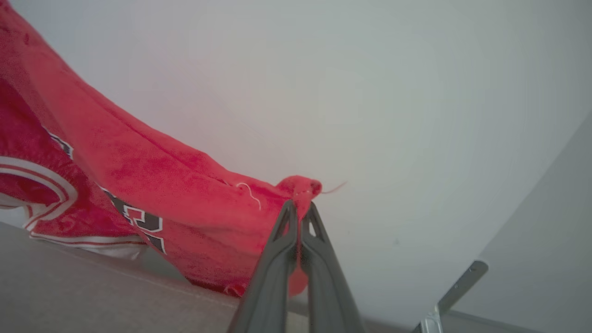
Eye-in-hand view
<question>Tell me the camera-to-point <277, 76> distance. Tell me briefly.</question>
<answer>The depth is 20.2 cm.</answer>
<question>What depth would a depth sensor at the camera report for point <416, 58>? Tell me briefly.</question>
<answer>I'd say 17.7 cm.</answer>
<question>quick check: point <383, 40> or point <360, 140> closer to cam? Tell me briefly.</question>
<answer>Point <383, 40>, by the look of it.</answer>
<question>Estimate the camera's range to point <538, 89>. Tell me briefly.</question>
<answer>I'd estimate 17.2 cm.</answer>
